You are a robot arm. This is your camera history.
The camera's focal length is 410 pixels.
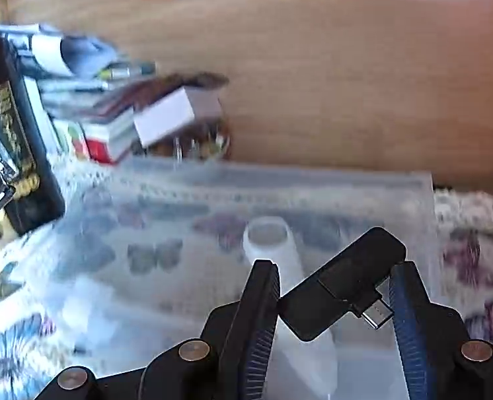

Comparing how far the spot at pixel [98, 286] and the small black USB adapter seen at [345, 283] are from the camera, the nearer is the small black USB adapter seen at [345, 283].
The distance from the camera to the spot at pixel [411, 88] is thirty-seven centimetres.
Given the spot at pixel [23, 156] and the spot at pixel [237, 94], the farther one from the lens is the spot at pixel [237, 94].
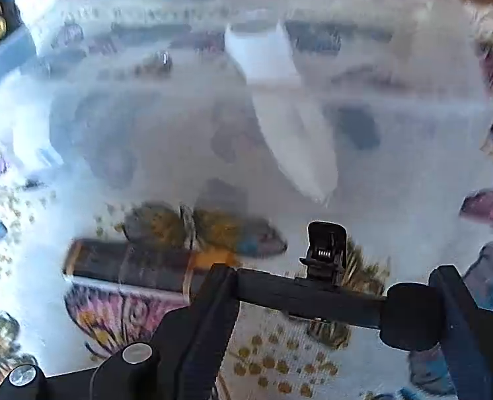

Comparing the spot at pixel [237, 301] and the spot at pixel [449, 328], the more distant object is the spot at pixel [237, 301].
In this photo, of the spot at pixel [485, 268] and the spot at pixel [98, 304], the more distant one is the spot at pixel [98, 304].
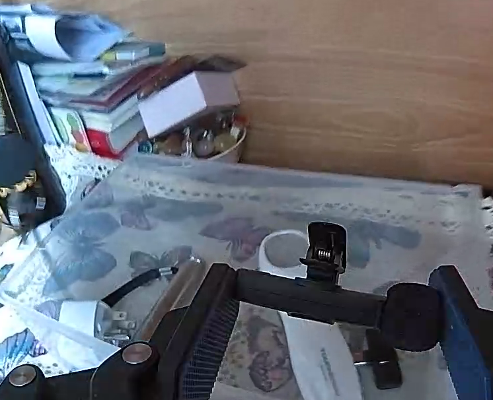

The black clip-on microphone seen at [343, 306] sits ten centimetres from the camera.
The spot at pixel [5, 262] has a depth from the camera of thirty-four centimetres.
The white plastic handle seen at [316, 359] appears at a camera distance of twenty centimetres.
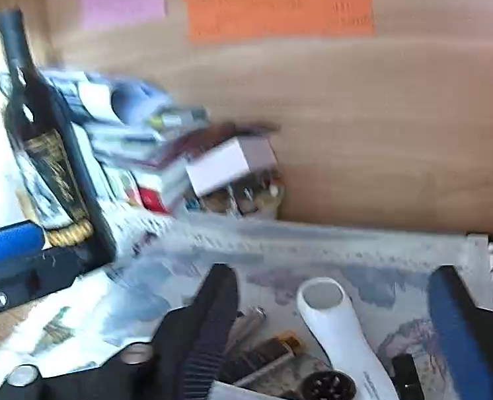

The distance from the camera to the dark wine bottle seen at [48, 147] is thirty-seven centimetres.
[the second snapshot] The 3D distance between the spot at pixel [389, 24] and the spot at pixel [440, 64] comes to seven centimetres.
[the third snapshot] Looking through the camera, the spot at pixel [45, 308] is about twenty-nine centimetres away.
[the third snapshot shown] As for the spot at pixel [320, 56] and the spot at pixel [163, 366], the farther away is the spot at pixel [320, 56].
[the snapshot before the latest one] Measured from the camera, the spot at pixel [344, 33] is thirty-three centimetres away.
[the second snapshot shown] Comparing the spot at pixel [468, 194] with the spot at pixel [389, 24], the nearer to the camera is the spot at pixel [468, 194].
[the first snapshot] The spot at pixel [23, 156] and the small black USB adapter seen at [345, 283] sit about thirty-seven centimetres from each other.
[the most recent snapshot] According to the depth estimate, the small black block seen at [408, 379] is twenty-four centimetres from the camera.
